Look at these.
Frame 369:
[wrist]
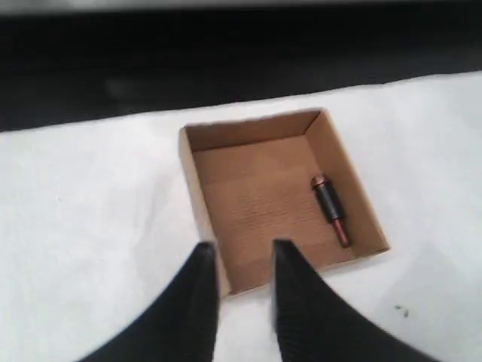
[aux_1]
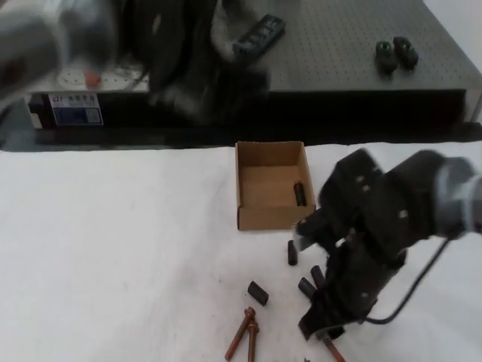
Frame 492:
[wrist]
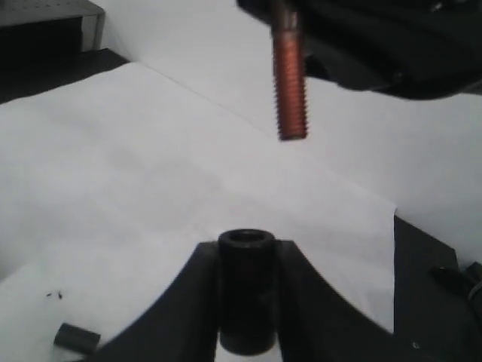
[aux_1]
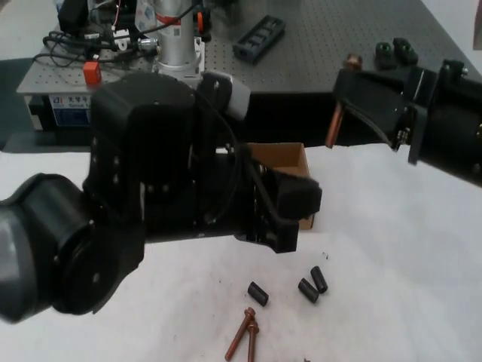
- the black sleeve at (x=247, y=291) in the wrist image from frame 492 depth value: 4.0 inches
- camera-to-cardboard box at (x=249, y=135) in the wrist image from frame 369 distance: 13.7 inches
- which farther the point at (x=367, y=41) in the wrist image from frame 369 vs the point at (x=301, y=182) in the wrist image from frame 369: the point at (x=367, y=41) in the wrist image from frame 369
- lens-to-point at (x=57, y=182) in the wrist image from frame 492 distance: 17.8 inches
